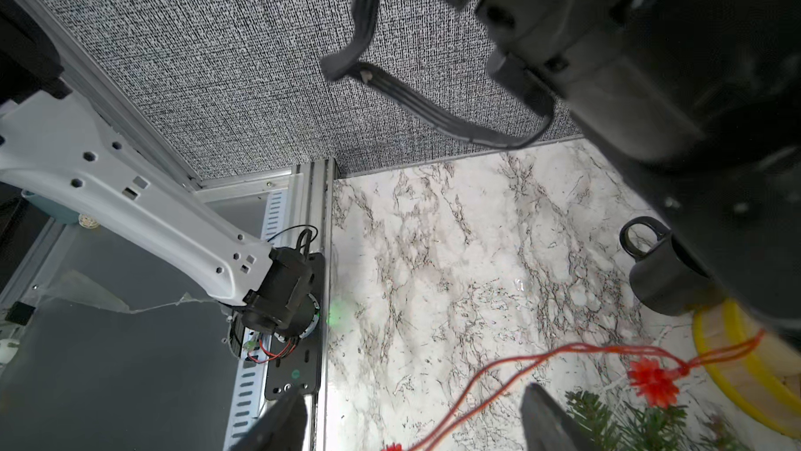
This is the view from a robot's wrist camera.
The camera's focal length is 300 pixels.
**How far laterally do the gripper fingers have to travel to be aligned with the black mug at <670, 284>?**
311 millimetres to the right, roughly.

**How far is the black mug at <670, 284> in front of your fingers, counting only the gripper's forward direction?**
About 239 millimetres along the axis.

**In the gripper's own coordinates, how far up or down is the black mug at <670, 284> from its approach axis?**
It's 123 millimetres down.

